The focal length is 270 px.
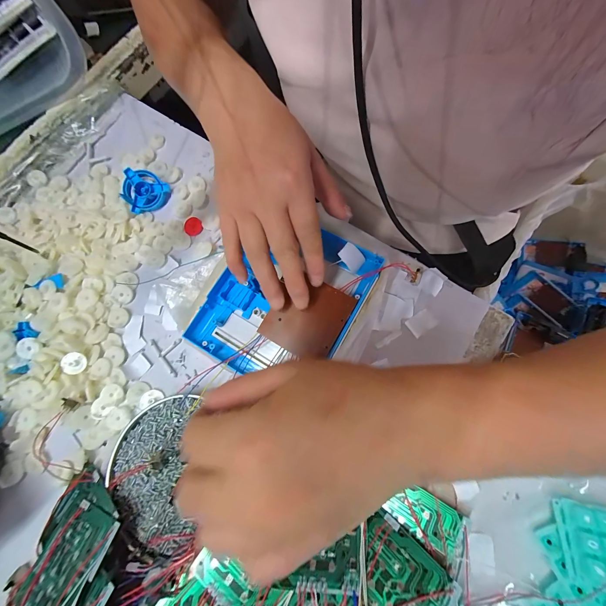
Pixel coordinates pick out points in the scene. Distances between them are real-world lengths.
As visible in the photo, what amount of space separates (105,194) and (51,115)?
0.16 m

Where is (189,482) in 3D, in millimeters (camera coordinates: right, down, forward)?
(-53, 84, 125)

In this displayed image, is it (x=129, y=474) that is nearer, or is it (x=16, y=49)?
(x=129, y=474)

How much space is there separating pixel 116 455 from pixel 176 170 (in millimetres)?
333

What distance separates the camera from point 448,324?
0.911ft

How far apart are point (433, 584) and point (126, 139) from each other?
23.11 inches

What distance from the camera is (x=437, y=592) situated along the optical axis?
0.19 m

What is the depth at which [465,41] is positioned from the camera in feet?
0.50

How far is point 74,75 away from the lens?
37.2 centimetres

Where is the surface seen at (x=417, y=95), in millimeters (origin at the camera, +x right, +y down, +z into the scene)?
(78, -141, 181)

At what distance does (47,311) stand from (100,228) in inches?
4.52

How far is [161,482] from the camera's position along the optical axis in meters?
0.24

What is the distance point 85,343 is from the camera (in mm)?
297

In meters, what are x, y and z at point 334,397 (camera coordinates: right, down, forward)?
(0.014, 0.043, 0.120)

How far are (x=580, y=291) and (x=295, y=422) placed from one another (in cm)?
92.5

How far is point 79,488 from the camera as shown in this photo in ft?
0.84

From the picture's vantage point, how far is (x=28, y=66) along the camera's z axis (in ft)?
1.25

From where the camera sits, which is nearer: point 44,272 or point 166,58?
point 166,58

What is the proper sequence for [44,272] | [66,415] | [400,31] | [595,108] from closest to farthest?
[595,108]
[400,31]
[66,415]
[44,272]

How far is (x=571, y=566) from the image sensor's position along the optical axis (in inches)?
7.72

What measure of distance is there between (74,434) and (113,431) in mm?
44

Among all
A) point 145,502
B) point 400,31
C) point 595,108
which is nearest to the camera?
point 595,108

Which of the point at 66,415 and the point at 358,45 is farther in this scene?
the point at 66,415
